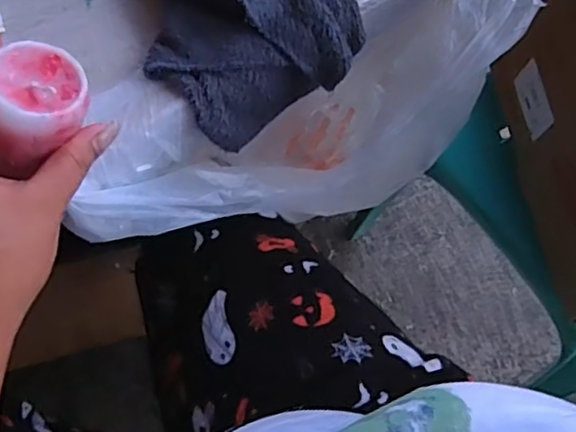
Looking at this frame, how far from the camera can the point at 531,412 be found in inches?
9.70

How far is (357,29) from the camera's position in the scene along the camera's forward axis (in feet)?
1.41

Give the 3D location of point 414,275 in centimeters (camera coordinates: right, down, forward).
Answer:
(22.4, 10.2, 113.6)

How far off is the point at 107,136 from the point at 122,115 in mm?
80

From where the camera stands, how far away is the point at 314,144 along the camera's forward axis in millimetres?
597

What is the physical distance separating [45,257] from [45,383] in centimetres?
77.3

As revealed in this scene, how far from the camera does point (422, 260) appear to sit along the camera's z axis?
3.757ft

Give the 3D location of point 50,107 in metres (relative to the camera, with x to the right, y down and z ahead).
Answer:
(-0.115, -0.053, 0.308)

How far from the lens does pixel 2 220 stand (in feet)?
0.95

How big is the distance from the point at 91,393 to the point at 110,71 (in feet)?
2.48

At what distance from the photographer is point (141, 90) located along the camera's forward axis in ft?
1.33

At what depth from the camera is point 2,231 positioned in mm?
289

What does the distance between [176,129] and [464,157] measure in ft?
1.37

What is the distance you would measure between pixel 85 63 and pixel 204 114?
0.09 m

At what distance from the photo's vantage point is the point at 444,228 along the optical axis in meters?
1.17

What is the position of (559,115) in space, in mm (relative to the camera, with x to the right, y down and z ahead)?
(267, -100, 619)

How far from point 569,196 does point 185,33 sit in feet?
1.33

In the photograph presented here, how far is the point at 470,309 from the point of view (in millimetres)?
1113
